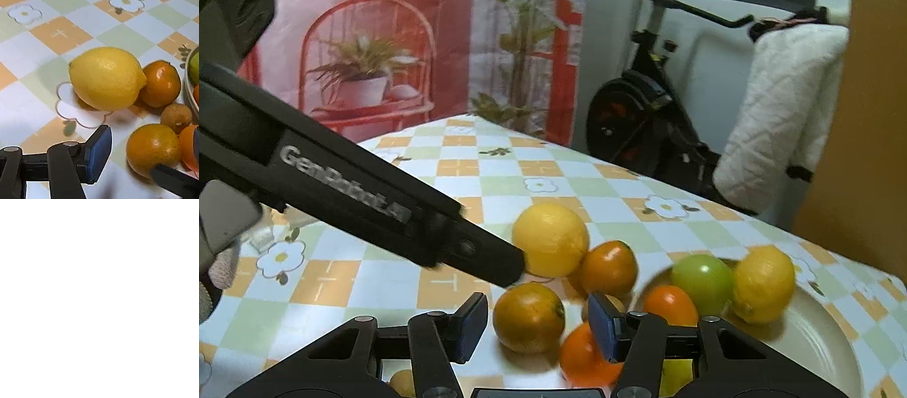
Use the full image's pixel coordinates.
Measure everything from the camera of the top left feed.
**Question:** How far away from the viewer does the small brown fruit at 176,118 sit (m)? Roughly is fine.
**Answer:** 0.23m

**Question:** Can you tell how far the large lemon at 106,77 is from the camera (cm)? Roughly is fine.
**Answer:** 22cm

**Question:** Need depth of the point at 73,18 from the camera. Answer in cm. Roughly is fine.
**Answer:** 33cm

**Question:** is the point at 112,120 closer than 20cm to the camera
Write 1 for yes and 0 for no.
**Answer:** 0

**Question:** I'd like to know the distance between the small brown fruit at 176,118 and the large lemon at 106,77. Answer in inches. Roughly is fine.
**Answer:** 3in

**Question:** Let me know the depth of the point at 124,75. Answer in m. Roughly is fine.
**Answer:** 0.22m

